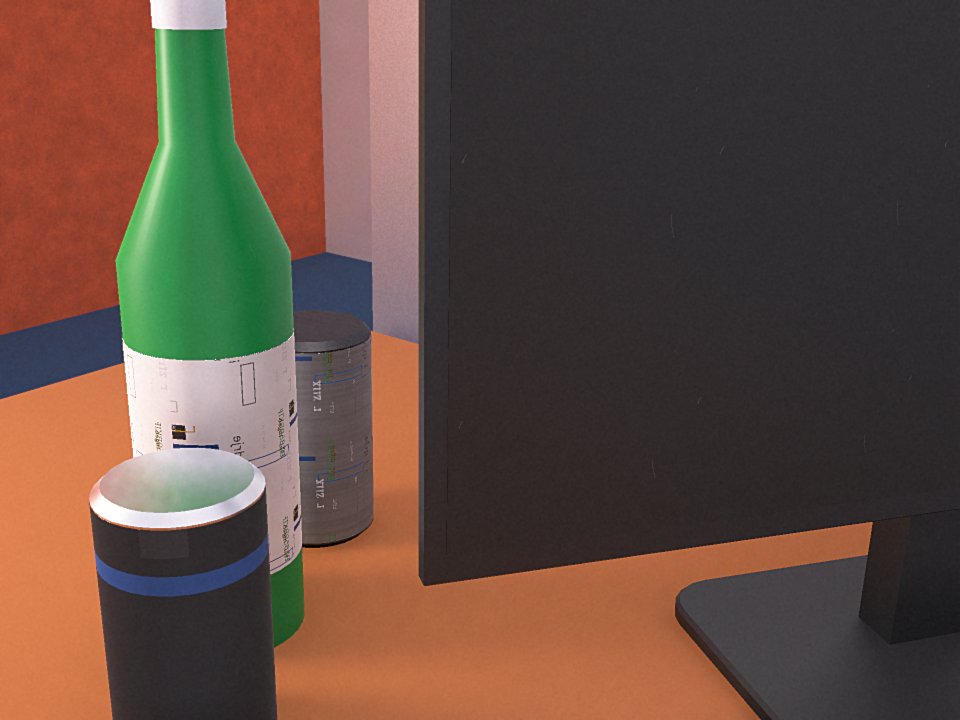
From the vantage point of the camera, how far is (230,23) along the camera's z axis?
3.645m

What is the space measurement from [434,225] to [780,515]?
202 mm

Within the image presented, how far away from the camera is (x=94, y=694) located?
1.648 feet

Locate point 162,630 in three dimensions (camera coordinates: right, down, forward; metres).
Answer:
(-0.118, 0.101, 0.418)

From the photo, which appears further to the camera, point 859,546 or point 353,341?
point 859,546

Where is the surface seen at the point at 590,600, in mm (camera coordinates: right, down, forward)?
(58, 125, 584)

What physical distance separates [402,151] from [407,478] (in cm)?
45.3

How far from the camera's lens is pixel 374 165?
3.621ft

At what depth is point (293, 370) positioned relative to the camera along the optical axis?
51.7 cm

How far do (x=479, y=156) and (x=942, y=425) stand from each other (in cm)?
24.5

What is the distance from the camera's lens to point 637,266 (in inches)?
16.37

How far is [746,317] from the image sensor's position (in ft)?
1.435

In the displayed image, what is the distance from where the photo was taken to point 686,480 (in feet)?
1.490

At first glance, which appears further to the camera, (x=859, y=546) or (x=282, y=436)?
(x=859, y=546)

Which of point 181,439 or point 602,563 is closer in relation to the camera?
point 181,439

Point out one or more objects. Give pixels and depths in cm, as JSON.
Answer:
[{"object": "bottle", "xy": [212, 293], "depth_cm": 46.9}]

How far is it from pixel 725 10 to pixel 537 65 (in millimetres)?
72

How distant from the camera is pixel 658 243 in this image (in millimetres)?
415
